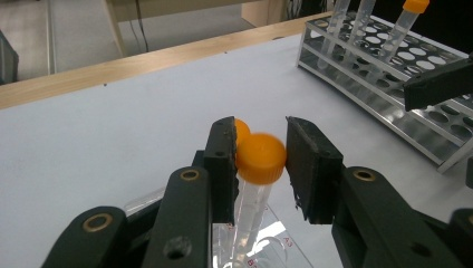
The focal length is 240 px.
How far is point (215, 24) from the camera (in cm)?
216.6
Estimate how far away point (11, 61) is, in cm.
141.4
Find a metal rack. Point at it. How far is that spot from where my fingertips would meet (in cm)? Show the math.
Where the fingertips would meet: pixel (258, 147), depth: about 11.2 cm
Metal rack: pixel (435, 126), depth: about 24.2 cm
Forward = object depth - fingertip depth = 24.2 - 11.2 = 13.0 cm
Right of the fingertips: about 19.2 cm
Down from the fingertips: about -1.3 cm
Total distance = sqrt(forward^2 + right^2 + down^2) = sqrt(13.0^2 + 19.2^2 + (-1.3)^2) = 23.2 cm
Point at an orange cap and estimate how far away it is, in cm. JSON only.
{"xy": [263, 172], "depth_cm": 8.8}
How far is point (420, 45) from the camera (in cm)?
30.1
